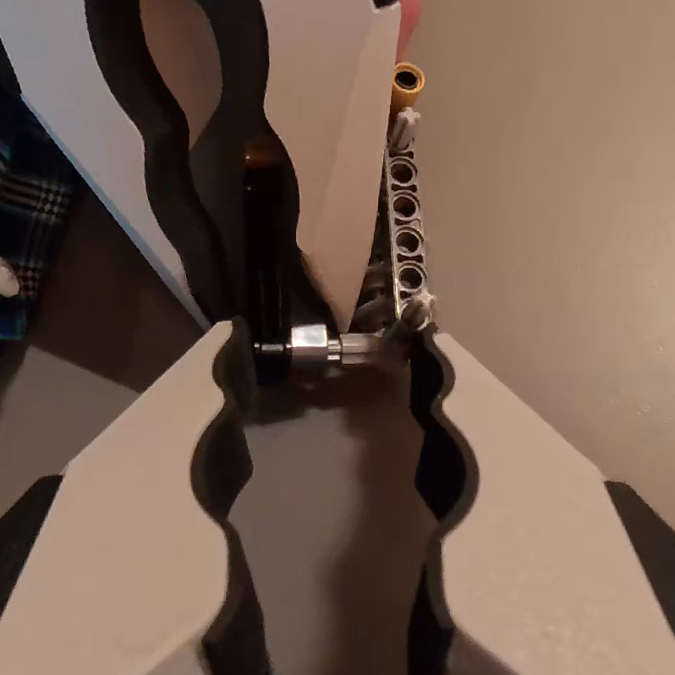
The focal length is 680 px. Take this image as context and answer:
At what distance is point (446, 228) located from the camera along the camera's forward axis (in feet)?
0.568

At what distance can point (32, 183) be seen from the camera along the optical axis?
0.172 metres

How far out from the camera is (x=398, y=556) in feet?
0.477

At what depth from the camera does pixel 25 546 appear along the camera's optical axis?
0.259ft

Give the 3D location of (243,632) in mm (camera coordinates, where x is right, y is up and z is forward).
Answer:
(-11, -33, 73)

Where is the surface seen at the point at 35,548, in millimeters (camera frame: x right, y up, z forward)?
(-36, -25, 79)

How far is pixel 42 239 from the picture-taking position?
0.572 ft

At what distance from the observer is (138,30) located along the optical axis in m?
0.134

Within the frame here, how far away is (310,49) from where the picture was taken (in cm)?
11.6

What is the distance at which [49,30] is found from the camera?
0.123 m

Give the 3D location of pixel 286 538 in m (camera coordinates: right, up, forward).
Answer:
(-0.012, -0.046, 0.150)

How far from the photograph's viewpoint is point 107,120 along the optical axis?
12.8cm
